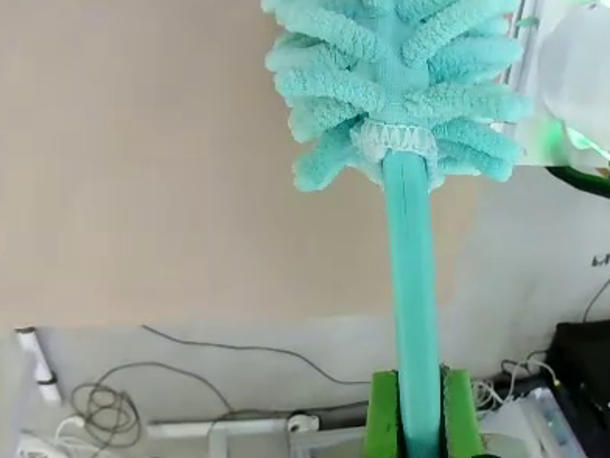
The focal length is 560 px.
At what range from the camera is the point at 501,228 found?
1.52 metres

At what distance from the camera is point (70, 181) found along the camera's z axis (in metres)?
0.39

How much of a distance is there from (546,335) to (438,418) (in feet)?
6.13

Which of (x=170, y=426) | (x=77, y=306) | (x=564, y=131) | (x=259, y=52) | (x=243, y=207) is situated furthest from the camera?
(x=170, y=426)

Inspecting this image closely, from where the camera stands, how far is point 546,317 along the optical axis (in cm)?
172.9

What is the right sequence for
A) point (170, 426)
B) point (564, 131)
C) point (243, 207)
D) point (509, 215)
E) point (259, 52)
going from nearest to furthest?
point (259, 52)
point (243, 207)
point (564, 131)
point (509, 215)
point (170, 426)

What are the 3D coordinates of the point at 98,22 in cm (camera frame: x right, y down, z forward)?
(-13.4, -12.9, 32.8)

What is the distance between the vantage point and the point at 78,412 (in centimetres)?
181.2

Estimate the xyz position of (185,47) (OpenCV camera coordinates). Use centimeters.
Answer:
(-7.8, -11.5, 34.5)

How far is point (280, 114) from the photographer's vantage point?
376 millimetres

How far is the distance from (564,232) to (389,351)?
2.185 ft

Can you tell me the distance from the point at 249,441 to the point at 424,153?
1969mm

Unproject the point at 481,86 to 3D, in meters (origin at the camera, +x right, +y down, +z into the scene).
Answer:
(0.040, -0.033, 0.123)

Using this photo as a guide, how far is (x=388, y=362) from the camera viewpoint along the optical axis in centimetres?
179.3

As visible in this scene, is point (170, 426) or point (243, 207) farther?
point (170, 426)

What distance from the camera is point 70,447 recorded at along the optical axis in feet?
6.29

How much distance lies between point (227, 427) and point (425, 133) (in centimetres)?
191.7

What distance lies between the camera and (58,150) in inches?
14.59

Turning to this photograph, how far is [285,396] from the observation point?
6.037 feet

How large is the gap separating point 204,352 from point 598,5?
151.0cm

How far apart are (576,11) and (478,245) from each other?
1129 mm

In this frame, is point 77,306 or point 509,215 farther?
point 509,215

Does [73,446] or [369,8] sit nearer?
[369,8]
